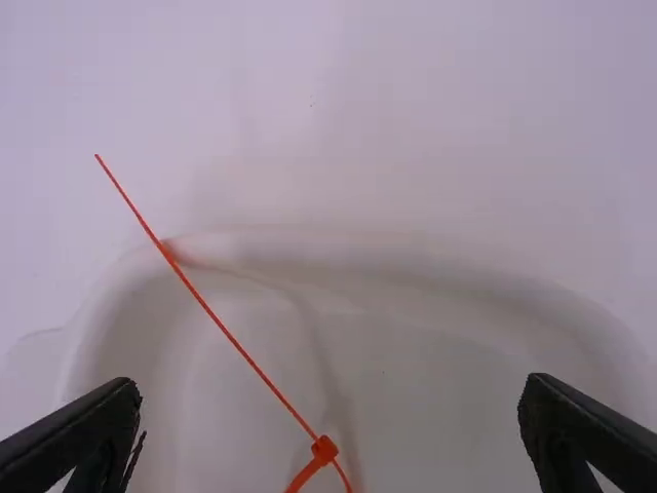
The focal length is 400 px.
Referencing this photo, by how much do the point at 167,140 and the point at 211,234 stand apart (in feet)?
0.249

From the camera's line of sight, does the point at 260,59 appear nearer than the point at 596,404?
No

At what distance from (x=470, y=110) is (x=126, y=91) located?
0.162 meters

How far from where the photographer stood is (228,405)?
16.7 centimetres

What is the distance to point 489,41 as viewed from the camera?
0.176 m

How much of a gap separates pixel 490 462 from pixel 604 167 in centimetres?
12.6

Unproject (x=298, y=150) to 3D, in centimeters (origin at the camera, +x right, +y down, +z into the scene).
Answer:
(-1.4, -4.5, 18.0)

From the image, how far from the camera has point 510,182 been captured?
16.8cm

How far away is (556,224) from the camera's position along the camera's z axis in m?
0.163

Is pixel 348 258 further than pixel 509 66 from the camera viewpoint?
No

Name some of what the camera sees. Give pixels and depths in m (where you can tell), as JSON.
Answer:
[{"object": "bowl", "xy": [462, 308], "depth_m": 0.154}, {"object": "tie", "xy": [222, 325]}]

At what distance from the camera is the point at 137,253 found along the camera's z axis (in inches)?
5.53

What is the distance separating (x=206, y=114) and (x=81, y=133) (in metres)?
0.064

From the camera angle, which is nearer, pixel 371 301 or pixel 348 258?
pixel 348 258

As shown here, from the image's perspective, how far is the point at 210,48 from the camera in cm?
19.1

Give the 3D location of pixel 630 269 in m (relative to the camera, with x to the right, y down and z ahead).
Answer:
(0.119, 0.007, 0.158)

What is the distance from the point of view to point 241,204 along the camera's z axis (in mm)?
180

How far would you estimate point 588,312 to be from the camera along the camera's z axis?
0.125 meters
